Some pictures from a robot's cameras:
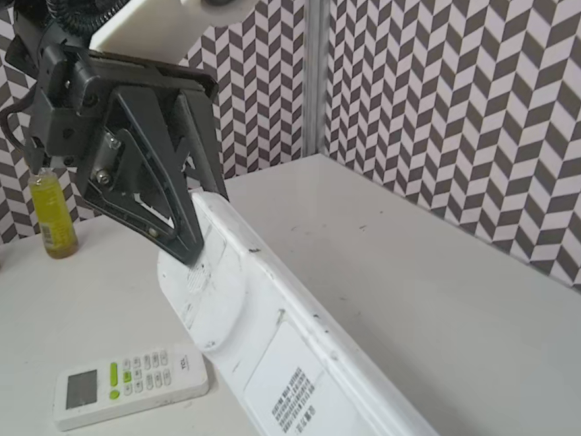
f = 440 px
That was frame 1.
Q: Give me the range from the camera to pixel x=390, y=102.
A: 718 mm.
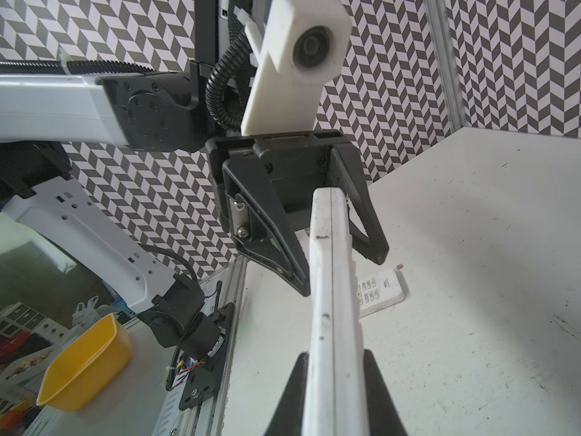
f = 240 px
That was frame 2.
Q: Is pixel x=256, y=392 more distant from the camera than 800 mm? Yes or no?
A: No.
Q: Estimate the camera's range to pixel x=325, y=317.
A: 76 mm.
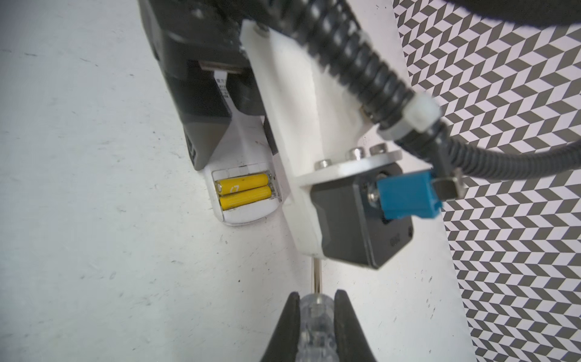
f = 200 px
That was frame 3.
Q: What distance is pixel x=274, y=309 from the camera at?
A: 179 mm.
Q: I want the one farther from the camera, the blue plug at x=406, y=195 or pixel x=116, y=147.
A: Pixel x=116, y=147.
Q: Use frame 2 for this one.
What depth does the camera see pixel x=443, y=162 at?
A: 537 mm.
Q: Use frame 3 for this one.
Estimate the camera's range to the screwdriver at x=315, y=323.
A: 77 mm.
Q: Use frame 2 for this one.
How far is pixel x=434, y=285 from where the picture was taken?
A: 305 mm.
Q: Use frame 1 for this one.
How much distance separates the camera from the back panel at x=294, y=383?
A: 168 mm.
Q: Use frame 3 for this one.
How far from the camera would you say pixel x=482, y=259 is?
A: 480 mm.
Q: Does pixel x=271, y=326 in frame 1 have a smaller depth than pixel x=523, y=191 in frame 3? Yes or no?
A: Yes.
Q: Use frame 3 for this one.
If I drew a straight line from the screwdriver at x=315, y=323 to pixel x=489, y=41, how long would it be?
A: 610 mm.
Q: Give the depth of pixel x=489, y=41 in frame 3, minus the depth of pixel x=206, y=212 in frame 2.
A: -317 mm.
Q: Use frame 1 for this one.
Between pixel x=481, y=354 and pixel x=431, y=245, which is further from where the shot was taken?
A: Pixel x=431, y=245.
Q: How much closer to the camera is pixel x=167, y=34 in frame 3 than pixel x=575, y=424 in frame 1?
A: 332 mm.
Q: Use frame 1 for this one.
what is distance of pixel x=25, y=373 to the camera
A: 397 mm.
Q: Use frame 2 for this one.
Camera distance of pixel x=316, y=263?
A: 92 mm.
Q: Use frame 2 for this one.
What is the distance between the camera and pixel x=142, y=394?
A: 508 mm.
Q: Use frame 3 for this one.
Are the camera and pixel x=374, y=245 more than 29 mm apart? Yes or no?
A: Yes.
